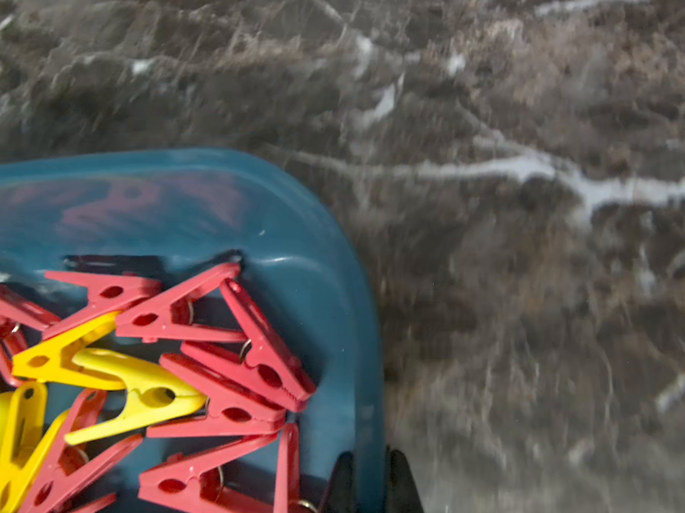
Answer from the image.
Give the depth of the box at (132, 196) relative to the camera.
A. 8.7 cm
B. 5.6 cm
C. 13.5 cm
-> C
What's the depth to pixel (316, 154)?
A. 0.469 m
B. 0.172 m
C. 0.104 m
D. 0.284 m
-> B
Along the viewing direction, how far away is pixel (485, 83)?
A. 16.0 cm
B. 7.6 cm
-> A
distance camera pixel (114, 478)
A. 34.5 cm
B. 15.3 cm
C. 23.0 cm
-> B
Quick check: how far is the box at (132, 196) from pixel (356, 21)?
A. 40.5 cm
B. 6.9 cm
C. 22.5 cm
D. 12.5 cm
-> D
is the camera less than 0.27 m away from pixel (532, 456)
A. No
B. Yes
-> B
